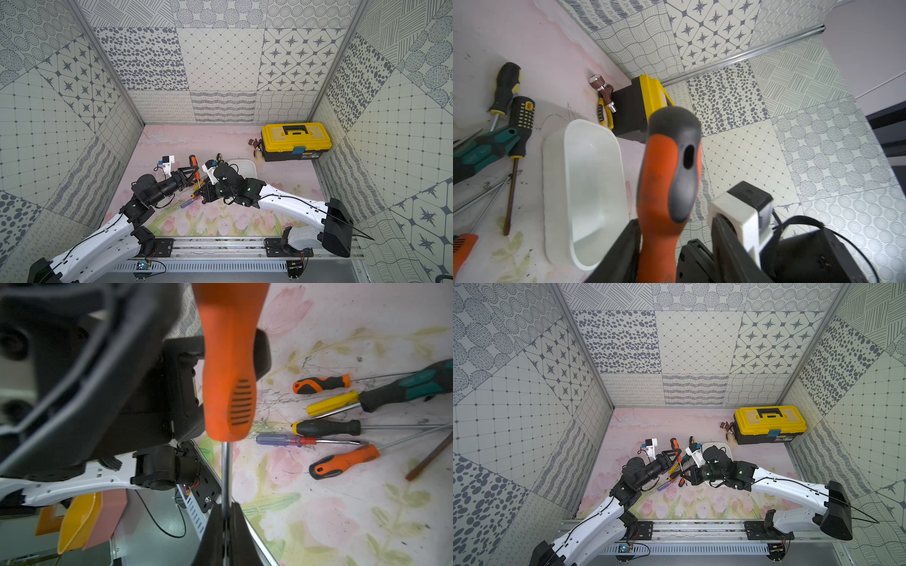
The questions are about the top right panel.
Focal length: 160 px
- I want the depth gap: how far behind pixel (499, 183) is pixel (545, 13)? (Unit: cm) No need to be exact.
- 15 cm.
- farther from camera: the shallow white plastic storage box at (553, 176) or pixel (628, 71)?
- Pixel (628, 71).
- How much distance separates the camera from pixel (798, 53)? (Unit: cm) No need to be exact.
- 77 cm.
- Depth to pixel (843, 87), please. (Unit: cm) No need to be exact.
- 69 cm.
- the depth at pixel (714, 47)? (Unit: cm) No need to be exact.
- 75 cm.
